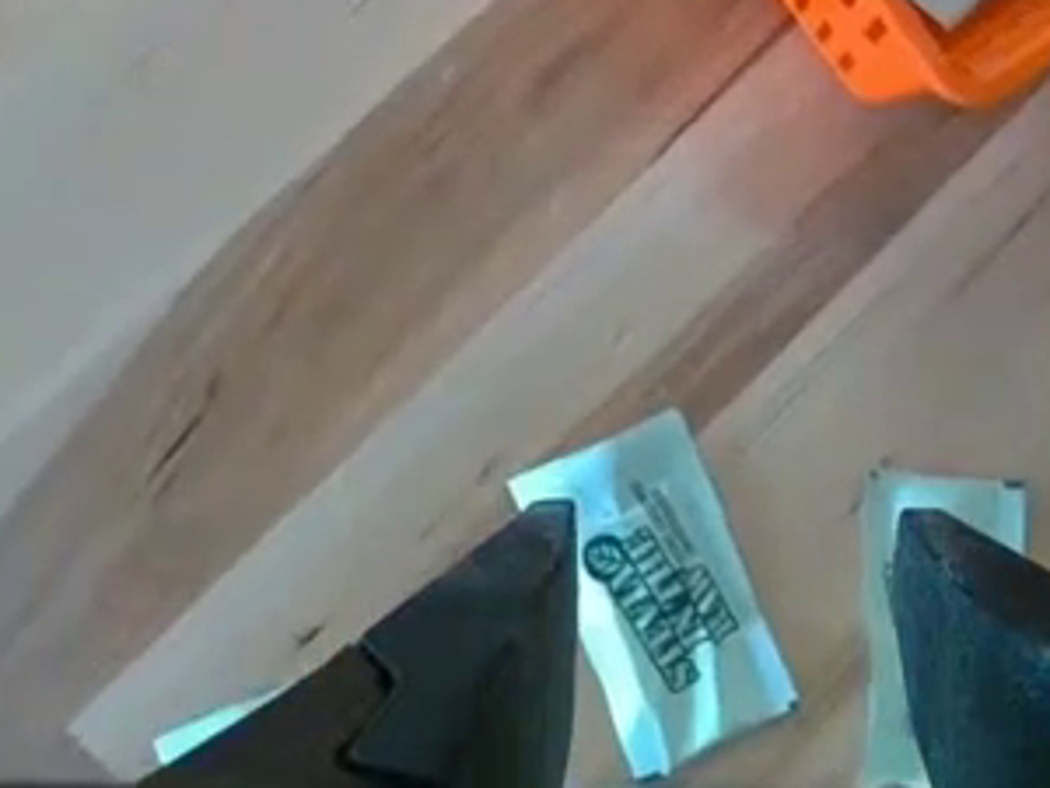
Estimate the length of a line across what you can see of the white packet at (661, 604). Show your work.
Actual span ≈ 6.1 cm
Edges: (593, 446), (722, 742)
Apparent span = sqrt((722 - 593)^2 + (742 - 446)^2) = 323 px
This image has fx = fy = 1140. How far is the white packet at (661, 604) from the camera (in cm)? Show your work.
Depth = focal length * actual span / apparent span = 1140 * 6.1 / 323 = 21.5 cm
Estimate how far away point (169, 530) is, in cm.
20.5
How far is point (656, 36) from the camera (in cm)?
22.4
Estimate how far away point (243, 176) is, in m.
0.21
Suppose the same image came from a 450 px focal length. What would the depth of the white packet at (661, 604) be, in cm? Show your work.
Depth = focal length * actual span / apparent span = 450 * 6.1 / 323 = 8.5 cm
